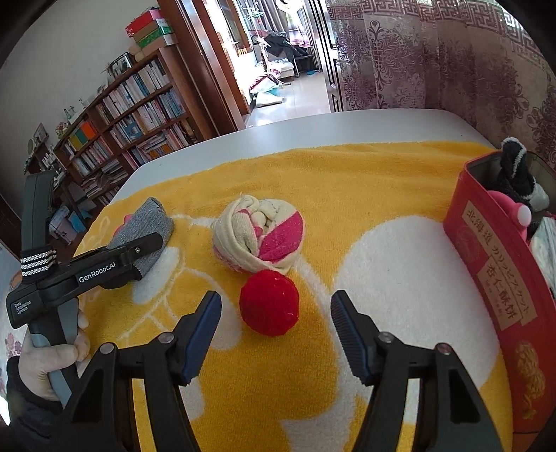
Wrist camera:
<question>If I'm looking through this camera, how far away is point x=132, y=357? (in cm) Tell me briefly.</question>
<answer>Looking through the camera, point x=132, y=357 is about 5.9 cm away.</answer>
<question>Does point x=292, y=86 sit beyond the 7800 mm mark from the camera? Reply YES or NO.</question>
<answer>NO.</answer>
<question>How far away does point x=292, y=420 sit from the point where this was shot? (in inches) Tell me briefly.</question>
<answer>Looking through the camera, point x=292, y=420 is about 3.4 in away.</answer>
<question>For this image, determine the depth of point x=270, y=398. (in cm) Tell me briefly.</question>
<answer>The camera sees point x=270, y=398 at a depth of 10.0 cm.</answer>
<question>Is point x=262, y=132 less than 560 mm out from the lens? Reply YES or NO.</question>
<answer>YES.</answer>
